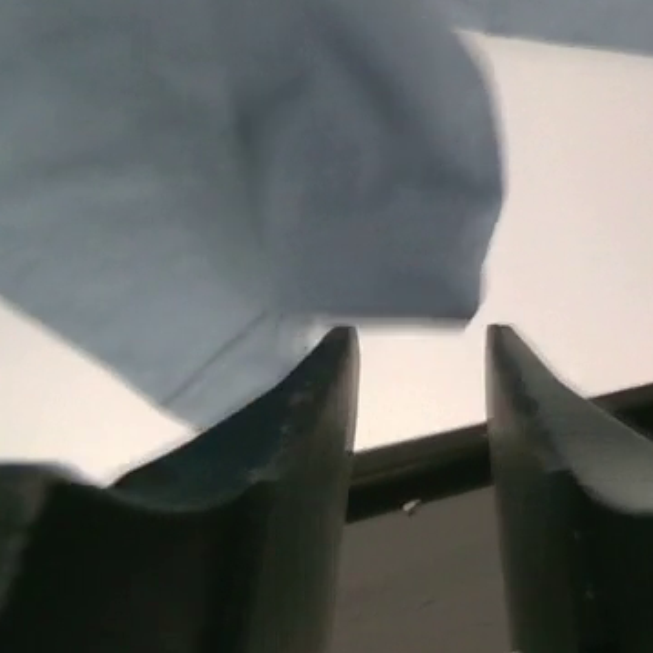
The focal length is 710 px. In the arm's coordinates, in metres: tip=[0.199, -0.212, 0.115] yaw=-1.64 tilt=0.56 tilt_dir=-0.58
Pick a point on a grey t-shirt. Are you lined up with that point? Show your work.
Grey t-shirt: pixel (155, 82)
Going straight down, the gripper lands at: (327, 187)
Error right in the picture ≈ -0.052 m
Error up in the picture ≈ 0.039 m
Picture right, in the arm's axes = (cos(yaw), sin(yaw)) = (cos(-1.64), sin(-1.64)) = (-0.069, -0.998)
Picture up, in the arm's axes = (-sin(yaw), cos(yaw)) = (0.998, -0.069)
Move = error right × picture right + error up × picture up = -0.052 × (-0.069, -0.998) + 0.039 × (0.998, -0.069) = (0.043, 0.049) m
Target = tip + move = (0.199, -0.212) + (0.043, 0.049) = (0.242, -0.163) m
Length of the move = √(0.043² + 0.049²) = 0.065 m
Lined up (within 0.02 m)? 0.065 ≥ 0.02, so no
